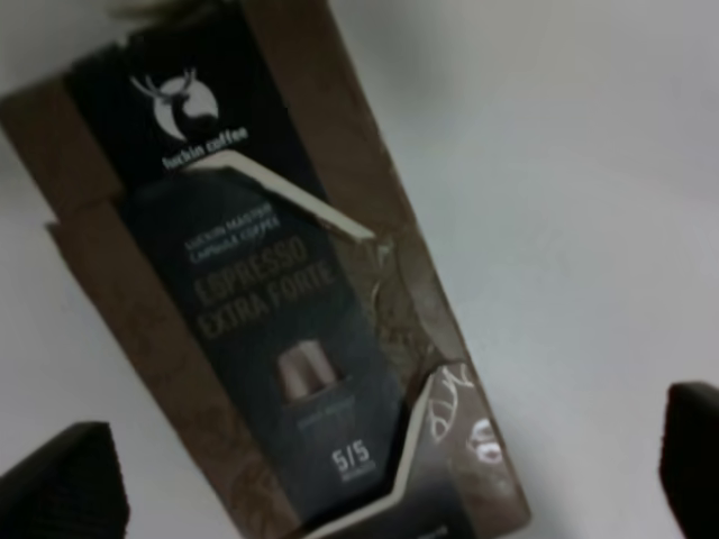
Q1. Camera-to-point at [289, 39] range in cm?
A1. I'd estimate 12.4 cm.

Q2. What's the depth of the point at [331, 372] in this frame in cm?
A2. 15.3 cm or so.

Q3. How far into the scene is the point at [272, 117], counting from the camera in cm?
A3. 12.9 cm.

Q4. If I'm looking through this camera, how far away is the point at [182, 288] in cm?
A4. That's 14.0 cm.

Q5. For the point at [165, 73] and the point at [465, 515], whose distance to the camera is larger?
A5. The point at [465, 515] is deeper.

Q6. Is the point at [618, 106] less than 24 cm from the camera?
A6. yes

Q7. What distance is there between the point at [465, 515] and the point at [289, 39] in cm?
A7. Best guess: 12.0 cm.

